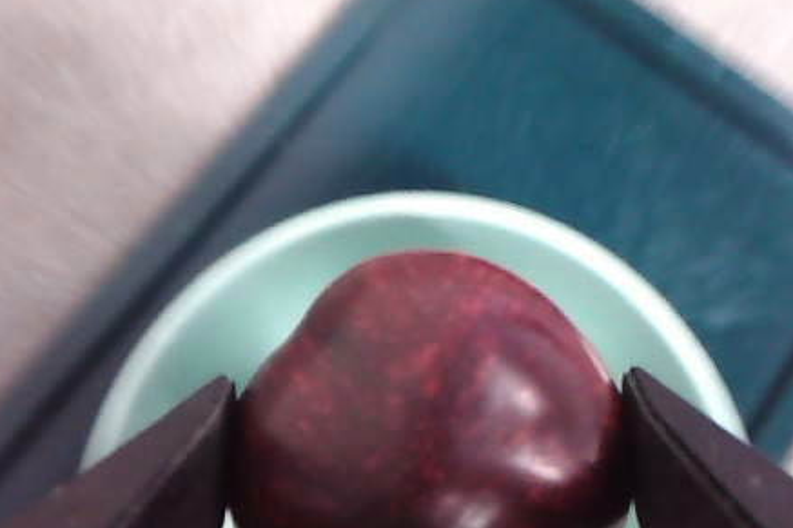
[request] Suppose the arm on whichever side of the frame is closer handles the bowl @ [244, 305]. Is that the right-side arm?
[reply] no
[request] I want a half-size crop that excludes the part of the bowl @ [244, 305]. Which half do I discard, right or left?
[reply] left
